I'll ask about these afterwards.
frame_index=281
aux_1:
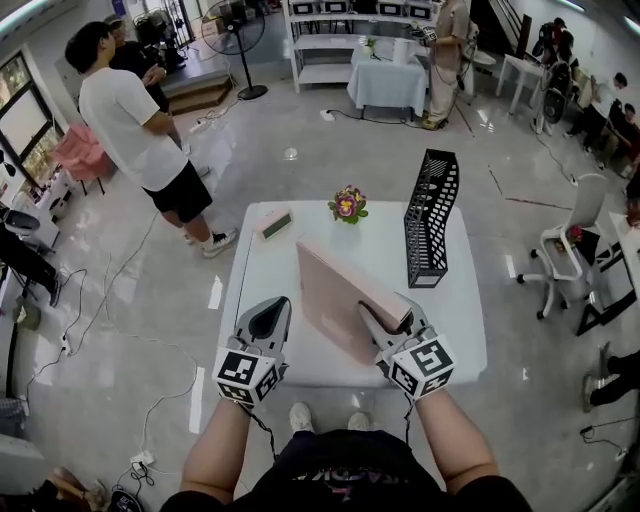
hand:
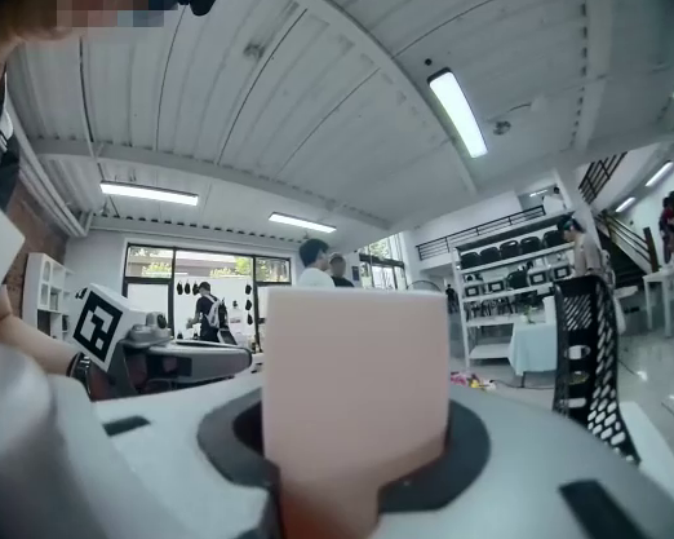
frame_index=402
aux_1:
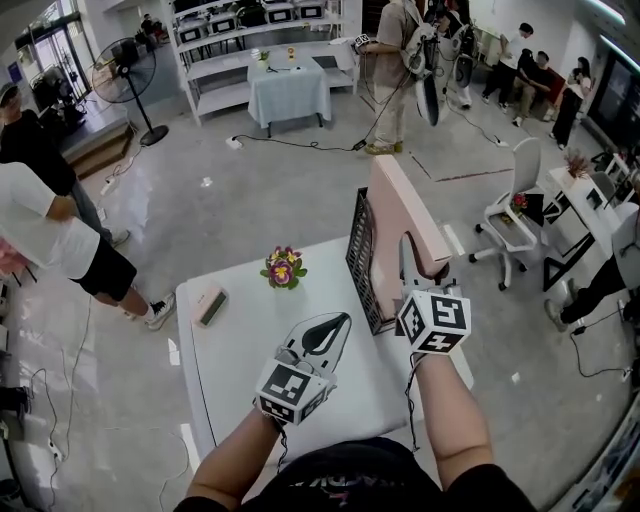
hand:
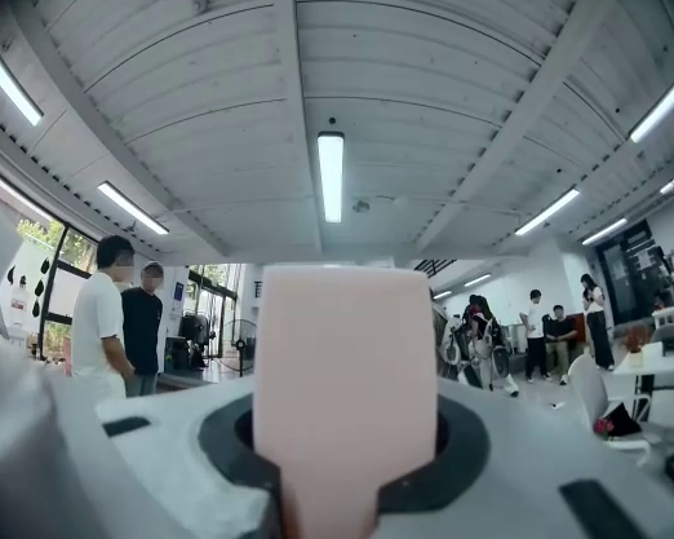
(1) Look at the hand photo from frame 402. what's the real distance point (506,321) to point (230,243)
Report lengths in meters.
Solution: 6.64
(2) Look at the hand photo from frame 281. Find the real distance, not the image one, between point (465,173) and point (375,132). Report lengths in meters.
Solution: 1.46
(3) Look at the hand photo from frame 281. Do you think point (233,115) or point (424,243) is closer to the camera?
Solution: point (233,115)
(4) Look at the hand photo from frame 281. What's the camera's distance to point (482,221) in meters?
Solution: 6.24
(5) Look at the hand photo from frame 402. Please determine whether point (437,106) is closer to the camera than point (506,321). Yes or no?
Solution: yes
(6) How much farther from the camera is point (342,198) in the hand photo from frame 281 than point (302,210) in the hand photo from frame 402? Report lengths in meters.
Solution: 0.41
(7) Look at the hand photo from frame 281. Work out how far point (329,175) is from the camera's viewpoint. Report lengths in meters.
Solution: 2.50
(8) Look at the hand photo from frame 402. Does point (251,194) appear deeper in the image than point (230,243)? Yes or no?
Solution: no
